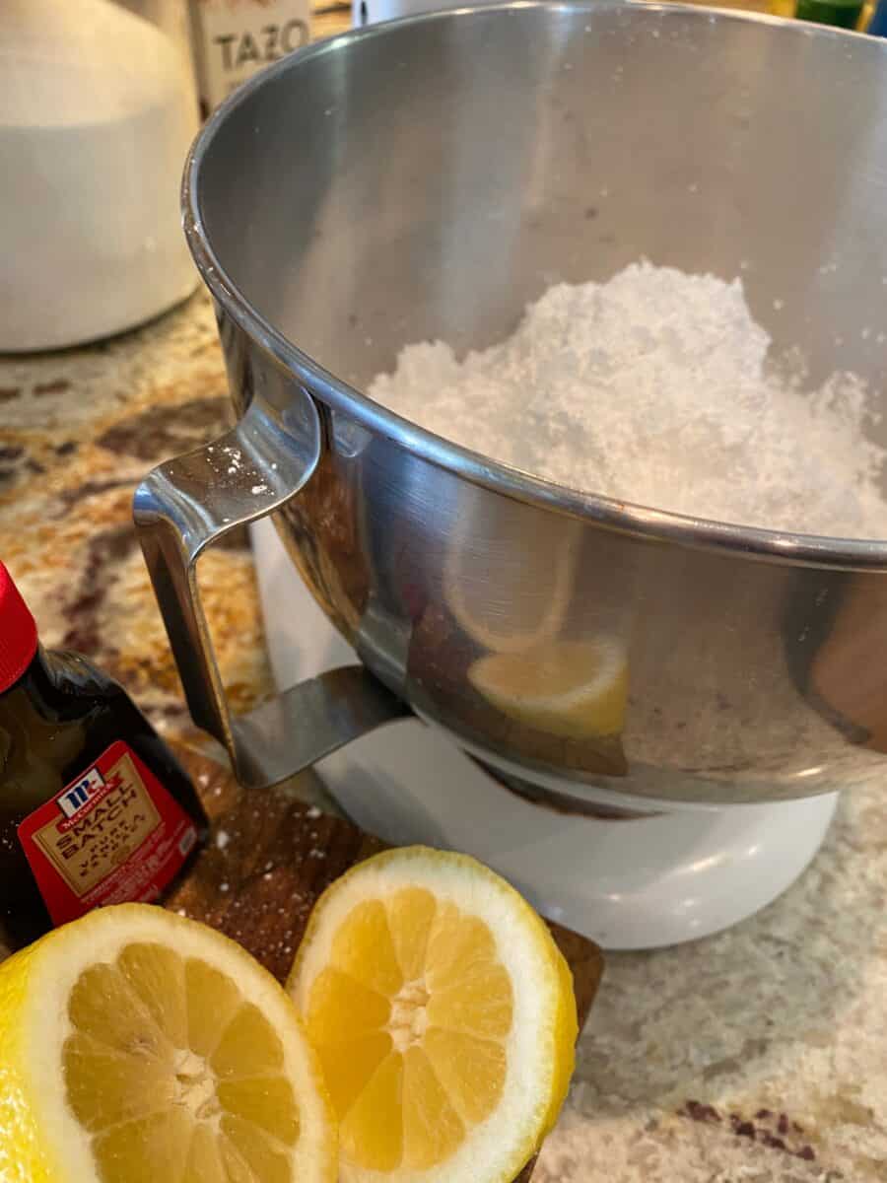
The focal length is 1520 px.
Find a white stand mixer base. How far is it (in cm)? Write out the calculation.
Position in the image: (534, 838)
Opposite edges: (274, 672), (757, 909)
Span in pixels = √((757 − 274)² + (909 − 672)²) = 538 px
Actual span ≈ 15.7 cm
Distance from the camera = focal length × actual span / span in pixels = 1520 × 15.7 / 538 = 44.4 cm
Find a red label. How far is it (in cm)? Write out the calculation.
Position in the image: (106, 836)
Opposite edges: (40, 888), (166, 792)
Span in pixels = √((166 − 40)² + (888 − 792)²) = 158 px
Actual span ≈ 4.1 cm
Distance from the camera = focal length × actual span / span in pixels = 1520 × 4.1 / 158 = 39.4 cm
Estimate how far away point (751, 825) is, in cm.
45.0
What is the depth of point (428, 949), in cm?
39.0
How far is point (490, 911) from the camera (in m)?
0.387
